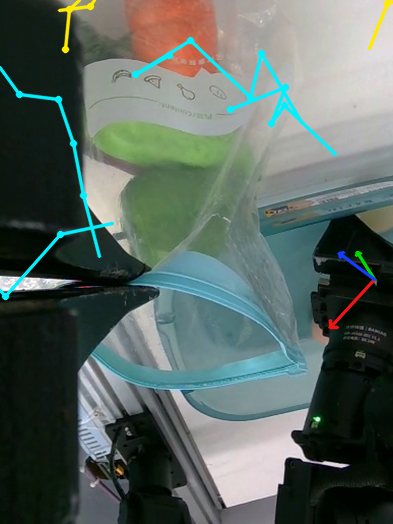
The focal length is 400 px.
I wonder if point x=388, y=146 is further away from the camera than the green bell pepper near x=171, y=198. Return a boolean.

True

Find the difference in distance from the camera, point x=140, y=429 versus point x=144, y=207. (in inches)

11.3 inches.

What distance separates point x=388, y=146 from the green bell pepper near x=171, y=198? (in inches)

9.4 inches.

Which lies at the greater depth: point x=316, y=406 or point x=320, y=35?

Point x=320, y=35.

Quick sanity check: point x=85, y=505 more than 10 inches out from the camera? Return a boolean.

True

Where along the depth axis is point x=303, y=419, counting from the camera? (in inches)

23.4 inches.

